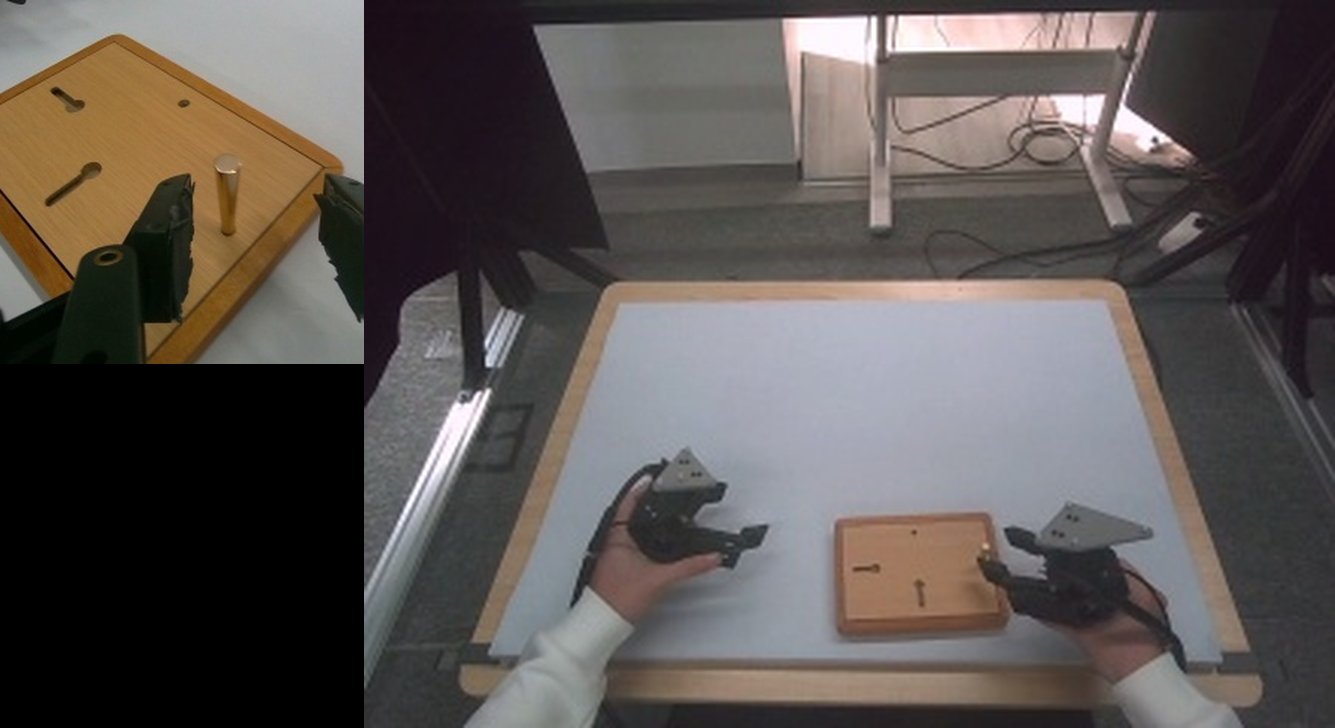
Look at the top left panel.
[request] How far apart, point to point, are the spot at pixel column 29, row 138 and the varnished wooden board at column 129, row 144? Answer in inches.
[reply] They're about 2.2 inches apart.
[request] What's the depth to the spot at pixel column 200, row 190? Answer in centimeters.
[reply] It's roughly 15.5 centimeters from the lens.
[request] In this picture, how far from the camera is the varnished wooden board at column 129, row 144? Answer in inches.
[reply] 7.0 inches from the camera.
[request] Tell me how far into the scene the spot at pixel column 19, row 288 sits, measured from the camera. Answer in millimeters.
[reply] Its depth is about 154 millimeters.
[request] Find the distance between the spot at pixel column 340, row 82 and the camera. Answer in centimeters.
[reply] Somewhere near 19.9 centimeters.
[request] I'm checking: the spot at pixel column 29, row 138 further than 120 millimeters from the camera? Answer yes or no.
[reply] Yes.
